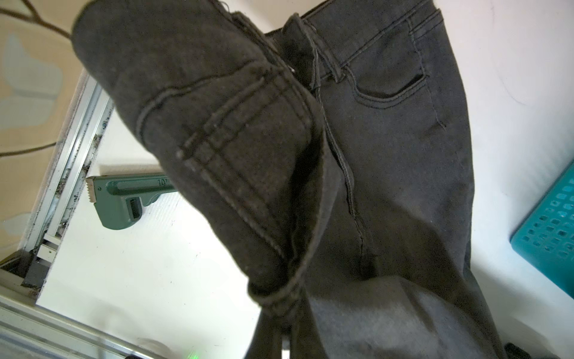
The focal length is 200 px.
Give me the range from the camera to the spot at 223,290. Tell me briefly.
The spot at 223,290 sits about 0.286 meters away.
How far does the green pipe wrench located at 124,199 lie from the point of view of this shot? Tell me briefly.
About 0.229 meters from the camera.
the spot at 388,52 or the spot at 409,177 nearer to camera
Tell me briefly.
The spot at 388,52 is closest.
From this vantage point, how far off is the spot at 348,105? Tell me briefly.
0.213 meters.
